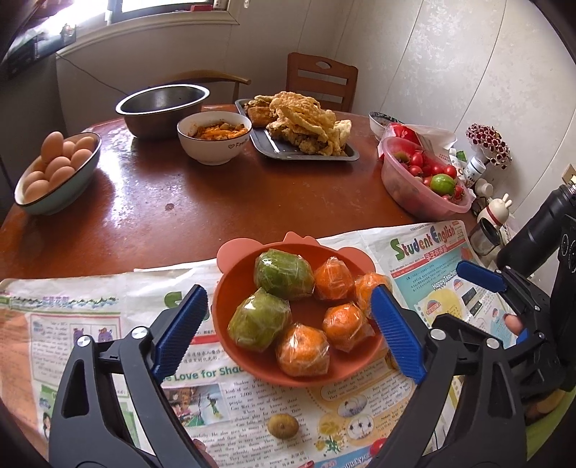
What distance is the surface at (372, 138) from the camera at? approx. 54.4 centimeters
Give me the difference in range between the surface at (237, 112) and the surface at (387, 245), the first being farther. approx. 19.2 centimeters
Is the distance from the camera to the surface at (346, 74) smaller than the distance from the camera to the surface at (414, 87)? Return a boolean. false
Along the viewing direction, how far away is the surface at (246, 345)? approx. 14.3 centimeters
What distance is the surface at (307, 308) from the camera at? approx. 19.7 centimeters
